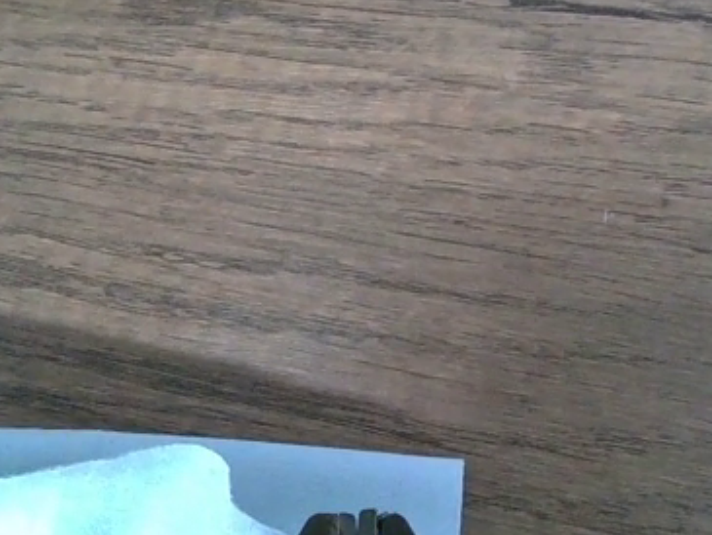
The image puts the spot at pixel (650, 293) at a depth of 12.7 cm.
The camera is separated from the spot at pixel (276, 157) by 13.8 cm.
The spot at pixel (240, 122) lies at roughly 14.0 cm from the camera.
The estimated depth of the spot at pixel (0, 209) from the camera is 14.4 cm.
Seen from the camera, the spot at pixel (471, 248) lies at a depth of 13.1 cm.
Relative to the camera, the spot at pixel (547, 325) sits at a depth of 12.8 cm.
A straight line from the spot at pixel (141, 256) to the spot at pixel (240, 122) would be 3.1 cm long.
